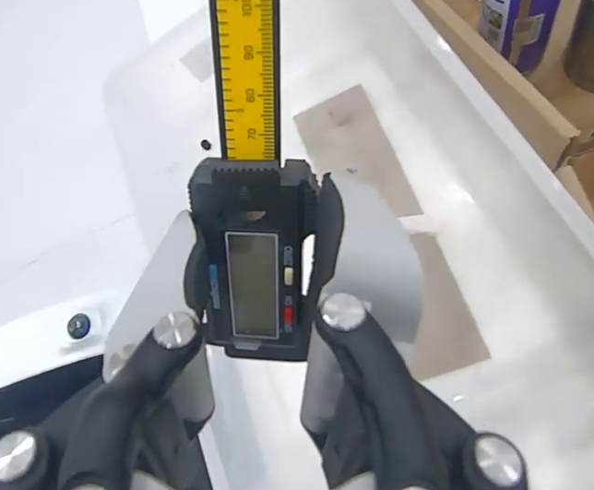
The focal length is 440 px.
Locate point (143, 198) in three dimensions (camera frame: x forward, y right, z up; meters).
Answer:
(0.274, -0.097, 0.029)

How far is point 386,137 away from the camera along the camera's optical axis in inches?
12.73

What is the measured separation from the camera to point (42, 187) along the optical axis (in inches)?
57.61

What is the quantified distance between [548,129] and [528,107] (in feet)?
0.052

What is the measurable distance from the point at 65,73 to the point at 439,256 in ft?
5.741

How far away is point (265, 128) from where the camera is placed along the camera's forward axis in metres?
0.107

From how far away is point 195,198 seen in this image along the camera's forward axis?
10.9 cm

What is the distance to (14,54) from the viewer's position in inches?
67.15

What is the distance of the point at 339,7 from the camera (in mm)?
313

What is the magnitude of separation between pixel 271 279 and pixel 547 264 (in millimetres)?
173

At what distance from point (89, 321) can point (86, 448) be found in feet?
2.708

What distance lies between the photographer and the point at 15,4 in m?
1.802

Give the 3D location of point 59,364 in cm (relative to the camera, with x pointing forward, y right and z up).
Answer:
(79.8, -44.3, -22.5)

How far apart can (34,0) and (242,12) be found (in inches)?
89.04

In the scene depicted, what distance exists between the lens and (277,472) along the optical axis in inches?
11.36

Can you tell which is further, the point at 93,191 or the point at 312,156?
the point at 93,191

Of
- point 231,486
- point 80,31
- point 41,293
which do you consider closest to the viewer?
point 231,486

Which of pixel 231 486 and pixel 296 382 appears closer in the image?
pixel 231 486

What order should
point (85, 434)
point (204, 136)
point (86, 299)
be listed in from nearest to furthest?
point (85, 434)
point (204, 136)
point (86, 299)

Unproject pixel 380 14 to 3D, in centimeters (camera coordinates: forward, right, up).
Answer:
(28.1, 5.5, 14.9)

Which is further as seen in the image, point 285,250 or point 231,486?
point 231,486

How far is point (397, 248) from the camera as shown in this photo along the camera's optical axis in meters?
0.100

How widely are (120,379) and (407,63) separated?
0.307m
